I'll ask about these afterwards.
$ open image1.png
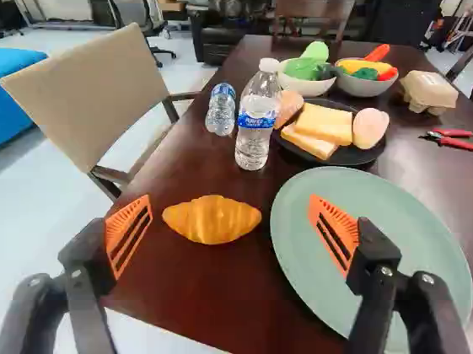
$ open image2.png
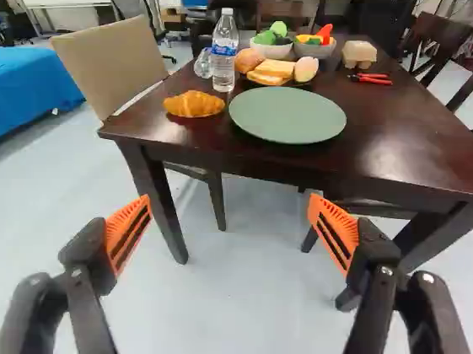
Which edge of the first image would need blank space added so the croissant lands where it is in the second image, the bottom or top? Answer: Bottom
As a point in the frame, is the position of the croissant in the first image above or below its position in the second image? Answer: Below
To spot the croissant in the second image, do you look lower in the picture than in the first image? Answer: No
